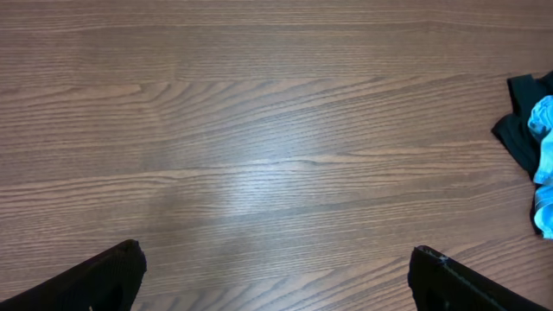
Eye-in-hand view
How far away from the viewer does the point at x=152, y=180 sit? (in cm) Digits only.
37.1

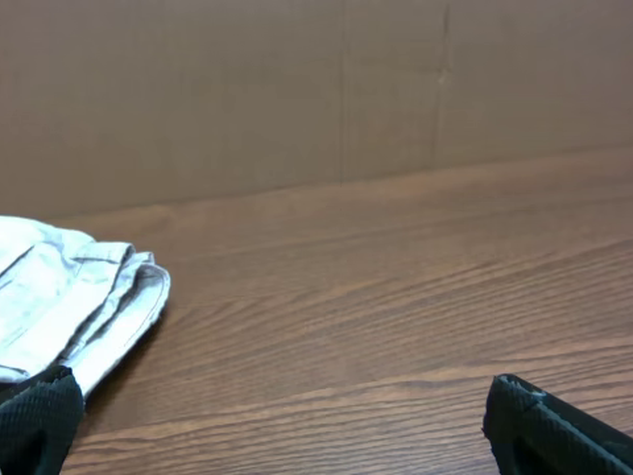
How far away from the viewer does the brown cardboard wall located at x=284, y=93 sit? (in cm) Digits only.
57.2

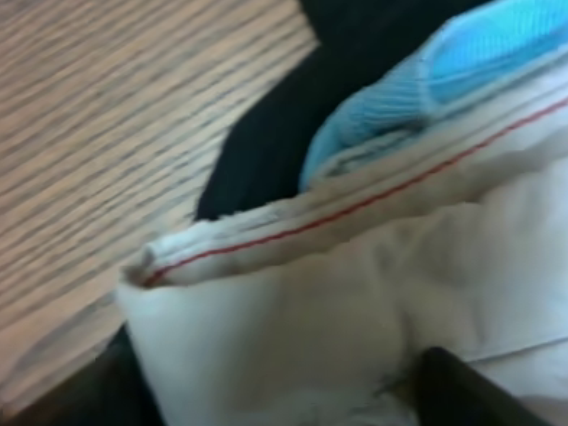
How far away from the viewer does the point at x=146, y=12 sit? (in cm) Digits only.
13.0

